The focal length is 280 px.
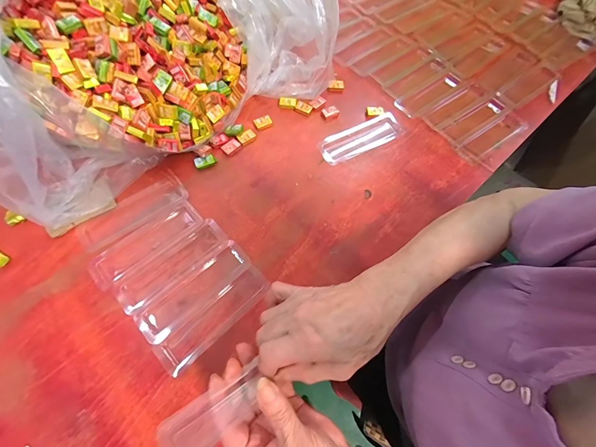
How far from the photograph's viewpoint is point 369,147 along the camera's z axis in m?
0.426

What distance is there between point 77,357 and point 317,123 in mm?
433

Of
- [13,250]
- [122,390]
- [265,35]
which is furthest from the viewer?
[265,35]

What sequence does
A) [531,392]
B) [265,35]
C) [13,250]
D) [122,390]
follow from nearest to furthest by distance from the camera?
[531,392] < [122,390] < [13,250] < [265,35]

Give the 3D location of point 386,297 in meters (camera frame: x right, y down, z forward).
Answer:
(0.078, 0.065, 0.249)

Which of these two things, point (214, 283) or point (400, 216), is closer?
point (214, 283)

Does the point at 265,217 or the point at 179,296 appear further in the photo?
the point at 265,217

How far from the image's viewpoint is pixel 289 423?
0.220m

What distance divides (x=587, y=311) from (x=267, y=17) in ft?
1.656

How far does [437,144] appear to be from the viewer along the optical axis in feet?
1.436

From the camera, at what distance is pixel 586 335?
0.695 ft

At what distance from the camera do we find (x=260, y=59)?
441 mm

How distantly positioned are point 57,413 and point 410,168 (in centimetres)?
51.2

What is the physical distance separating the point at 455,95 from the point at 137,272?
0.557 metres

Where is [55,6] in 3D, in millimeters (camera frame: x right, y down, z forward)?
(-294, -263, 344)

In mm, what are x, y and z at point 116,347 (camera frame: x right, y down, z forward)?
(-199, 136, 311)

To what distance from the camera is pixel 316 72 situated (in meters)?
0.446

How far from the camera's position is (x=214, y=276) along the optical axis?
0.348 m

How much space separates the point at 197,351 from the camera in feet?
1.031

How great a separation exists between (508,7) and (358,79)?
444 mm

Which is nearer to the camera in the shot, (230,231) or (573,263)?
(573,263)

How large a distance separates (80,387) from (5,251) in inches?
7.70

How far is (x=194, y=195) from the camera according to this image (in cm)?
38.5
